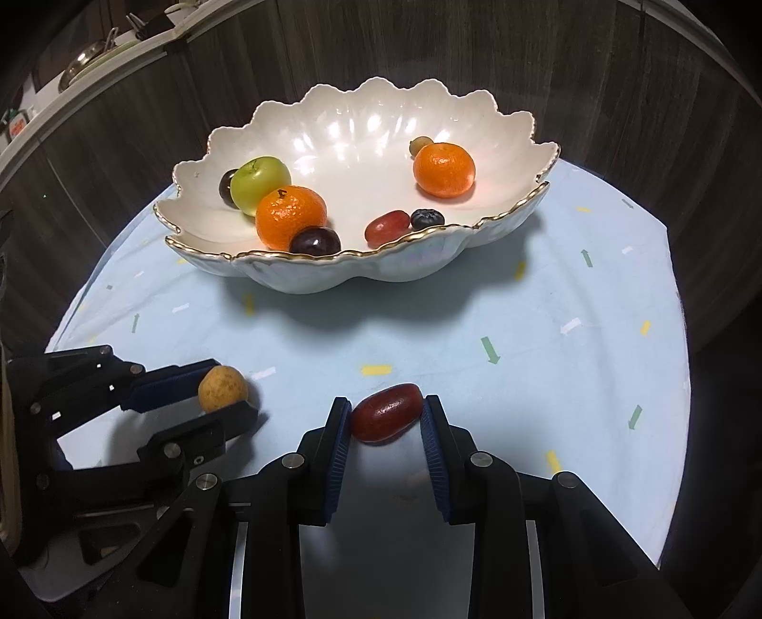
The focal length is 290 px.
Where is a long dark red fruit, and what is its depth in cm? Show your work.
Location: (385, 413)
Endpoints: (376, 392), (397, 434)
Size in the image = sqrt((397 - 376)**2 + (434 - 392)**2) = 47 px
Actual size ~ 1.9 cm
Depth = focal length * actual size / size in the image = 290 * 1.9 / 47 = 11.7 cm
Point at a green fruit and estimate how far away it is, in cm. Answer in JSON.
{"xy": [263, 174], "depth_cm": 17.6}
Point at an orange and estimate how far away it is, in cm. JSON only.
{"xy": [289, 209], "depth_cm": 15.9}
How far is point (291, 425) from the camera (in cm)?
13.1
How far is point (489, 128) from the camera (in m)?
0.195
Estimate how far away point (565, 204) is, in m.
0.203
